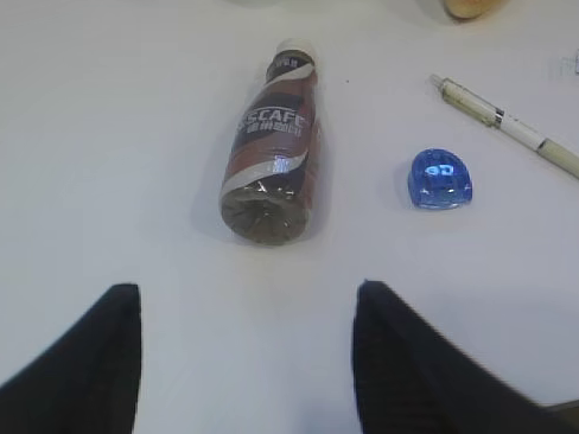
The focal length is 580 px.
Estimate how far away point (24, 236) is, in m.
0.389
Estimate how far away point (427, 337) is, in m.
0.094
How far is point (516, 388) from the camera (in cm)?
31.4
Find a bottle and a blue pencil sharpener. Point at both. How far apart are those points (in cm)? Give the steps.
Bottle: at (267, 186), depth ≈ 32.9 cm
Blue pencil sharpener: at (439, 177), depth ≈ 37.6 cm
Difference across the image ≈ 11.3 cm
Depth difference = 37.6 − 32.9 = 4.7 cm
Total distance = √(difference across the image² + depth difference²) = √(11.3² + 4.7²) = 12.2 cm
